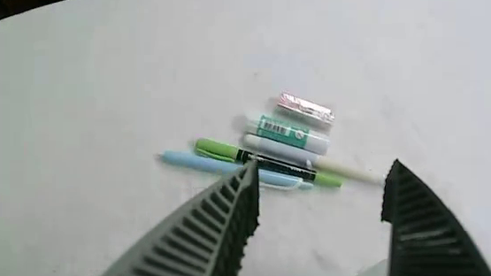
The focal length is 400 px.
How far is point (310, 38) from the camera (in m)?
0.46
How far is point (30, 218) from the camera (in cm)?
34.0
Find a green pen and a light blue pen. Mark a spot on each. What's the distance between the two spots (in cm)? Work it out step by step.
Green pen: pixel (206, 147), depth ~ 37.9 cm
Light blue pen: pixel (191, 160), depth ~ 37.4 cm
Difference in the image plane ~ 1.7 cm
Depth difference = 37.9 - 37.4 = 0.5 cm
Total distance = sqrt(difference in the image plane**2 + depth difference**2) = sqrt(1.7**2 + 0.5**2) = 1.8 cm
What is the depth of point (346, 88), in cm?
43.6
